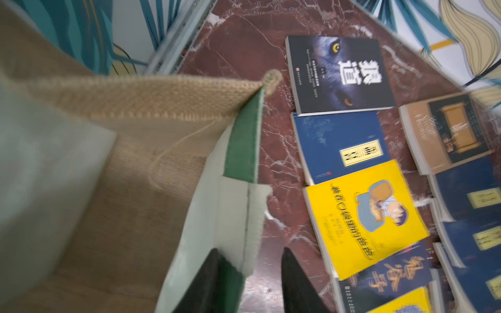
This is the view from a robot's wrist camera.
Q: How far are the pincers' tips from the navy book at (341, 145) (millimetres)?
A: 306 mm
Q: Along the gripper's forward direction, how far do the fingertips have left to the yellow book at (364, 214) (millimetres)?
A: 179 mm
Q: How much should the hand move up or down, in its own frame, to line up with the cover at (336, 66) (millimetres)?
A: up 79 mm
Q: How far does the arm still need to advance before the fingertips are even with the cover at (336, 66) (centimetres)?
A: 31.4 cm
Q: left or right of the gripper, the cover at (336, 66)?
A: right
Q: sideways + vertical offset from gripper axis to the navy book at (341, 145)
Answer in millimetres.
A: right 176 mm; down 46 mm
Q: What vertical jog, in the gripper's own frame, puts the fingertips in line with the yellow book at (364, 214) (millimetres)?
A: down 147 mm
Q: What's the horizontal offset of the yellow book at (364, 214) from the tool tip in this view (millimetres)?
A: right 210 mm
